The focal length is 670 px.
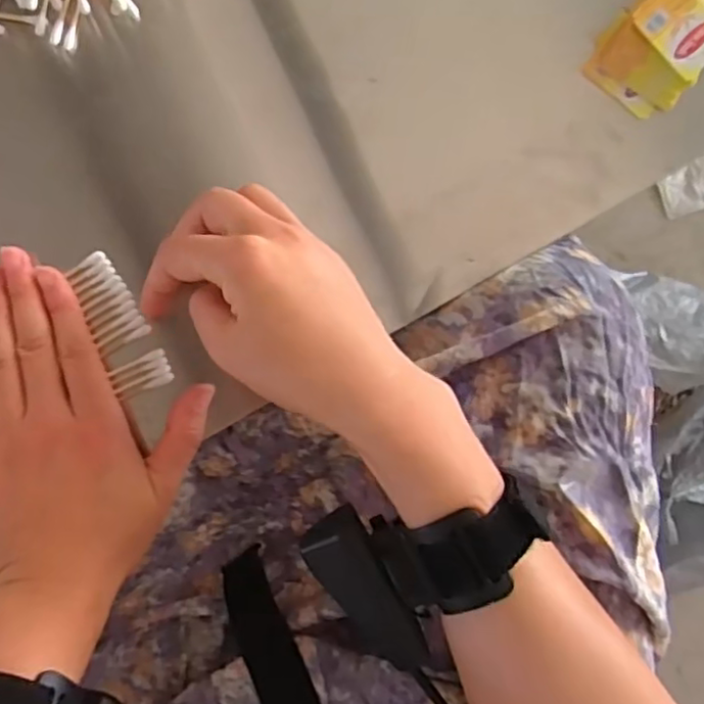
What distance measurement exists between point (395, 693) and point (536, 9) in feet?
1.477

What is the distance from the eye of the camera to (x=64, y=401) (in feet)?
1.015

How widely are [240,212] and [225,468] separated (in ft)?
0.524

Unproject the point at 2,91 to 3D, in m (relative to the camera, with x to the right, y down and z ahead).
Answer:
(-0.839, -0.625, 1.523)

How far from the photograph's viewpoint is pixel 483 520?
10.33 inches

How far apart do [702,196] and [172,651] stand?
87.0cm

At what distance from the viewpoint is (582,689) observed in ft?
0.870

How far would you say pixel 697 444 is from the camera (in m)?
0.868

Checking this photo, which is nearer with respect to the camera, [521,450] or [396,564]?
[396,564]

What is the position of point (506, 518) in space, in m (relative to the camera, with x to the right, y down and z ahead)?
(0.059, 0.064, 0.269)

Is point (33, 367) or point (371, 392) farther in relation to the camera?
point (33, 367)

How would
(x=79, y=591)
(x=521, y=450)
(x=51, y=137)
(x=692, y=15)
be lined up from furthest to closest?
(x=51, y=137)
(x=692, y=15)
(x=521, y=450)
(x=79, y=591)

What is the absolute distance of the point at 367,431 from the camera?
26.7 cm

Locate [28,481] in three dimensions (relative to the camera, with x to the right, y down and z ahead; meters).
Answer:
(-0.148, 0.059, 0.296)

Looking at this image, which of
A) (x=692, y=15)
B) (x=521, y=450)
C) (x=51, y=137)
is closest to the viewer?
(x=521, y=450)

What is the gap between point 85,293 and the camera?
1.072ft

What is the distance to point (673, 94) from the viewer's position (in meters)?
0.379

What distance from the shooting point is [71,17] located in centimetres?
32.6

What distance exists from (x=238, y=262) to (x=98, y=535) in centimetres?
14.5

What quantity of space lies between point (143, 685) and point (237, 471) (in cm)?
15.2

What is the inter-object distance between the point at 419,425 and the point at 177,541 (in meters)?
0.217

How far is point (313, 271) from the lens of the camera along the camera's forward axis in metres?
0.281
